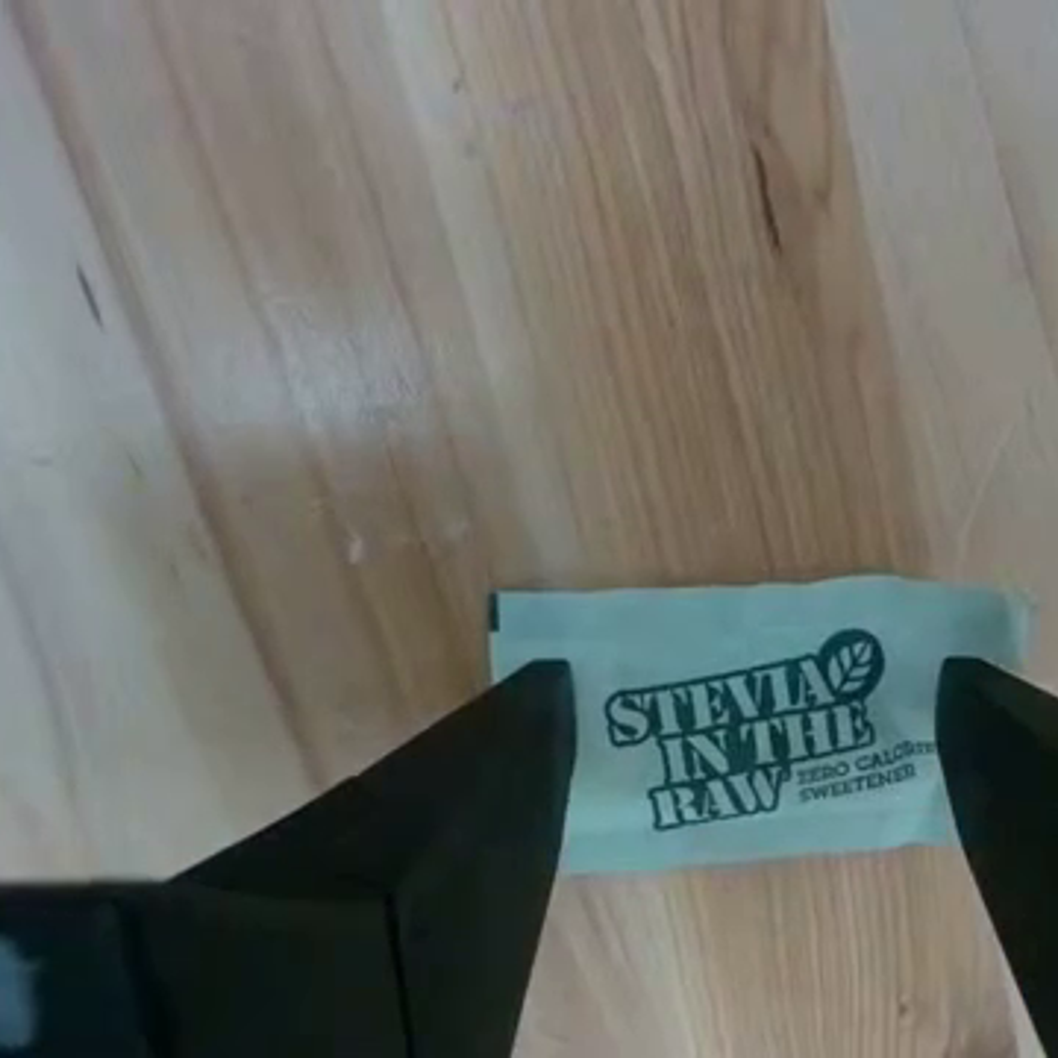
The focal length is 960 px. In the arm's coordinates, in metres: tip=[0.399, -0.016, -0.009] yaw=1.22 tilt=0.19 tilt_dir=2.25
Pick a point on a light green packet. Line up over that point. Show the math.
Light green packet: at (753, 724)
Spot straight below the gripper: (759, 704)
Gap right in the picture ≈ -0.001 m
Gap up in the picture ≈ -0.003 m
Picture right, in the arm's axes = (cos(yaw), sin(yaw)) = (cos(1.22), sin(1.22)) = (0.344, 0.939)
Picture up, in the arm's axes = (-sin(yaw), cos(yaw)) = (-0.939, 0.344)
Move = gap right · picture right + gap up · picture up = -0.001 · (0.344, 0.939) + (-0.003) · (-0.939, 0.344) = (0.002, -0.002) m
New position = tip + move = (0.399, -0.016) + (0.002, -0.002) = (0.401, -0.018) m
Distance to move = √(0.002² + (-0.002)²) = 0.003 m
Lined up before the move (within 0.02 m)? 0.003 < 0.02, so yes
